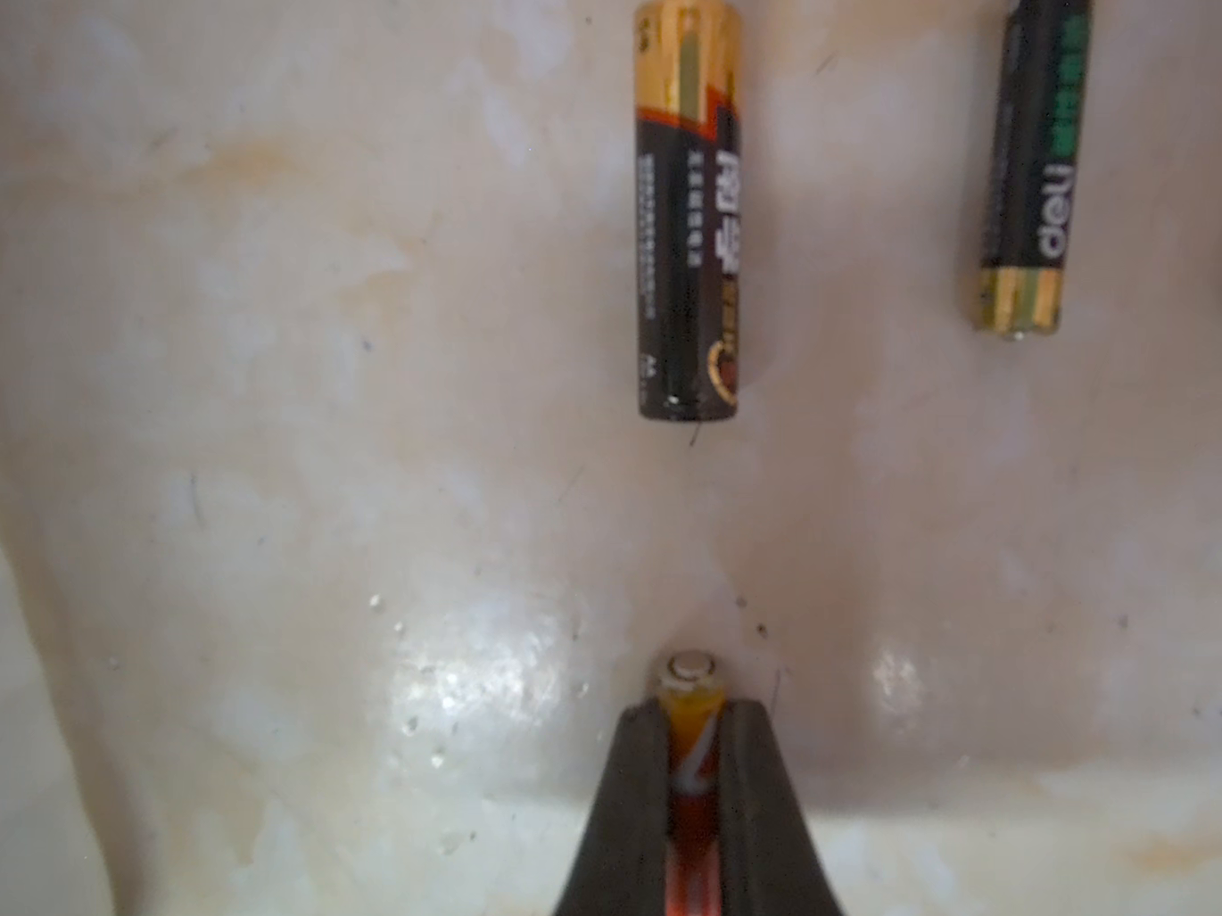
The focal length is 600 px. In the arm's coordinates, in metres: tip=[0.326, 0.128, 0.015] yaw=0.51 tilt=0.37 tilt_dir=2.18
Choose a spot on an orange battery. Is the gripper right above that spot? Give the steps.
Orange battery: pixel (690, 761)
Where the gripper would land: (690, 756)
Gap right in the picture ≈ 0.000 m
Gap up in the picture ≈ 0.004 m
Picture right, in the arm's axes = (cos(yaw), sin(yaw)) = (cos(0.51), sin(0.51)) = (0.873, 0.488)
Picture up, in the arm's axes = (-sin(yaw), cos(yaw)) = (-0.488, 0.873)
Move = gap right × picture right + gap up × picture up = 0.000 × (0.873, 0.488) + 0.004 × (-0.488, 0.873) = (-0.002, 0.003) m
Goal = tip + move = (0.326, 0.128) + (-0.002, 0.003) = (0.324, 0.131) m
Distance to move = √((-0.002)² + 0.003²) = 0.004 m
Lined up (within 0.02 m)? 0.004 < 0.02, so yes
